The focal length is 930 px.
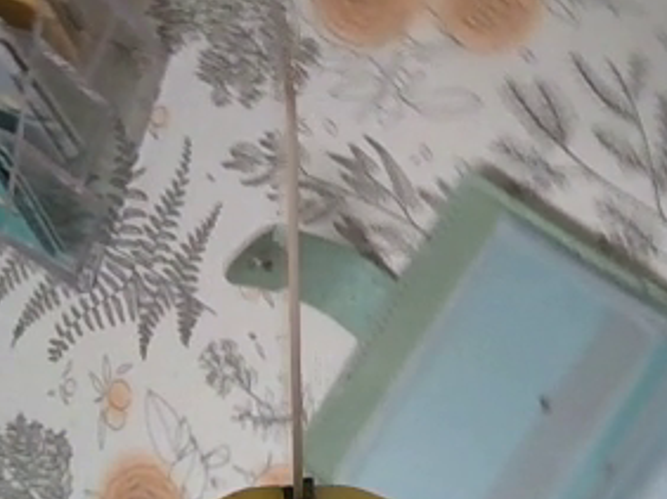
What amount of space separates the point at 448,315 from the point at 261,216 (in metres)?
0.075

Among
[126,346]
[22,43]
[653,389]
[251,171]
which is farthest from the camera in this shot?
[126,346]

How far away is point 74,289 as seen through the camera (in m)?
0.342

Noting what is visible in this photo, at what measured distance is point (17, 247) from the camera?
0.360 meters

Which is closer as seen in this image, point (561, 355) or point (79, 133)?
point (561, 355)

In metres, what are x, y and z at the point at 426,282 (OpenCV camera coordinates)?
(0.026, 0.009, 0.267)

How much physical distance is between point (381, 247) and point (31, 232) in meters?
0.125

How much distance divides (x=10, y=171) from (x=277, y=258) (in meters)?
0.091

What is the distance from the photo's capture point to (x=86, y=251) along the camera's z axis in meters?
0.334

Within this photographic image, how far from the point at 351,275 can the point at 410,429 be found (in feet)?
0.161

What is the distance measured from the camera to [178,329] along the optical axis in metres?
0.316

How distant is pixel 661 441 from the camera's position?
0.762ft

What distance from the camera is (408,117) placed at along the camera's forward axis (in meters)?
0.279

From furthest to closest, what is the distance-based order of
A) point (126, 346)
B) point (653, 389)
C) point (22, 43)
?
point (126, 346) > point (22, 43) > point (653, 389)

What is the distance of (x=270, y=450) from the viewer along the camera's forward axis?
29.5 cm

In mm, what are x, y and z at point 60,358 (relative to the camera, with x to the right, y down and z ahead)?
(-102, 40, 343)

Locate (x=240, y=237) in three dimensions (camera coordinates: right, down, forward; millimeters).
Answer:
(-31, -4, 307)

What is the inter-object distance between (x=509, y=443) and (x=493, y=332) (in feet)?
0.096

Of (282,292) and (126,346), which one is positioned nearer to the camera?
(282,292)

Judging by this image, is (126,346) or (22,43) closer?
(22,43)

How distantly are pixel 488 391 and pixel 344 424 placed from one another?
0.157 ft

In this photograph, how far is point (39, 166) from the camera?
30.3cm

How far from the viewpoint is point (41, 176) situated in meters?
0.306
